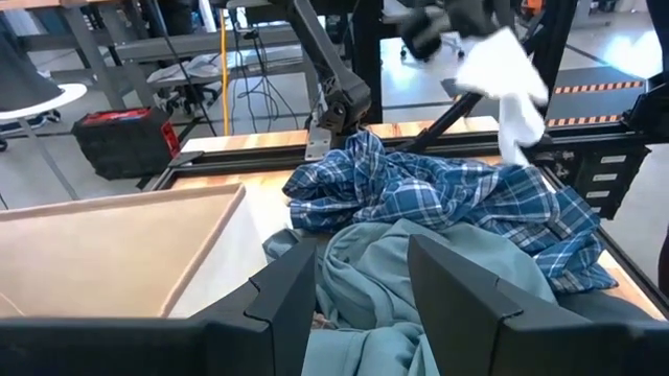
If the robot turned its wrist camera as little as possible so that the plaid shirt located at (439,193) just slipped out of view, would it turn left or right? Left
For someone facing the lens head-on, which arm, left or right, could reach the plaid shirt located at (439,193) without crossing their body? Left
